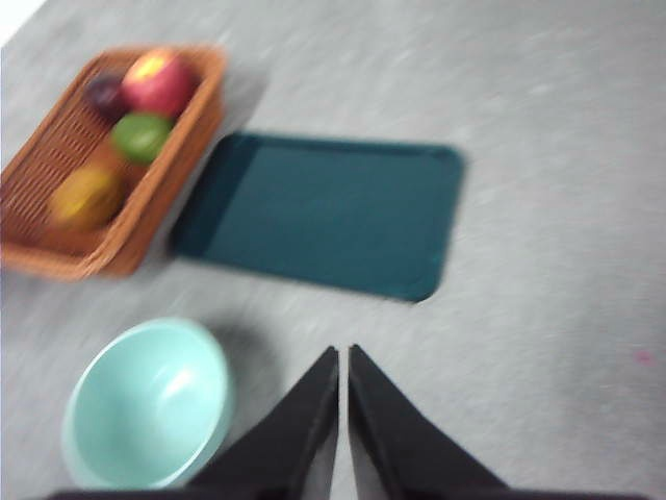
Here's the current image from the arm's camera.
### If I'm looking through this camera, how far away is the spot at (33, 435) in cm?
39.6

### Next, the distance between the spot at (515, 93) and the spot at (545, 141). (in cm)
6.8

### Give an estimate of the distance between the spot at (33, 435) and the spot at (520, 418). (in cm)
39.1

